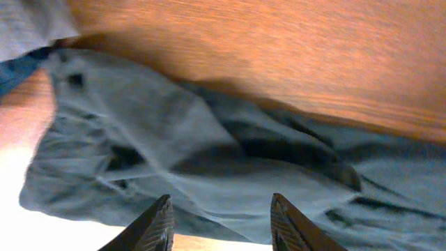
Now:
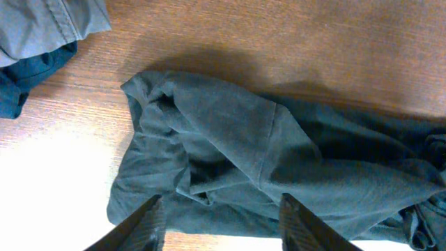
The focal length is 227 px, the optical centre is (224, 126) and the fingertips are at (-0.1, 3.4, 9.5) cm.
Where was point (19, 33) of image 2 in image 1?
out of view
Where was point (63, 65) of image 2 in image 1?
[33, 72]
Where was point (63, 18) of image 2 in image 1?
[24, 25]
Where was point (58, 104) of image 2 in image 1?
[31, 112]
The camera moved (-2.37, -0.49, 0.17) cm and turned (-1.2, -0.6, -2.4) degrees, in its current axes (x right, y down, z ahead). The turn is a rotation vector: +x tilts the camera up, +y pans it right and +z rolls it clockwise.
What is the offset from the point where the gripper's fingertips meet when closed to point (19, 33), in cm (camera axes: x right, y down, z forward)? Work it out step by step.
Match in image 1: out of view, so can't triangulate
Depth by eye ≈ 14.3 cm
Right of the camera ≈ -13.1 cm
Down from the camera ≈ -5.9 cm
From the fingertips = (right, down, depth) − fingertips = (-13.1, -5.9, 14.3) − (-0.1, 3.4, 9.5) = (-13.0, -9.3, 4.8) cm
Would the fingertips close on that exact spot? no
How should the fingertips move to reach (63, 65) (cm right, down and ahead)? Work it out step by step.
Match in image 1: (33, 72)
Lens distortion: small
Corrected for the turn = (33, 72) rotated by (1.2, 0.6, 2.4) degrees = (38, 60)
Disparity in x = 38 − 63 = -25 px
Pixels from centre = 38 − 224 = -186 px
Depth = (focal length × move right − pixels from centre × move ahead) / disparity = (227 × (-2.37) − (-186) × 0.17) / (-25) = (-537.99 − (-31.62)) / (-25) = -506.37 / (-25) = 20.3 cm
Right of the camera ≈ -14.6 cm
Down from the camera ≈ -5.4 cm
From the fingertips = (right, down, depth) − fingertips = (-14.6, -5.4, 20.3) − (-0.1, 3.4, 9.5) = (-14.5, -8.8, 10.8) cm
Would the fingertips close on that exact spot? no
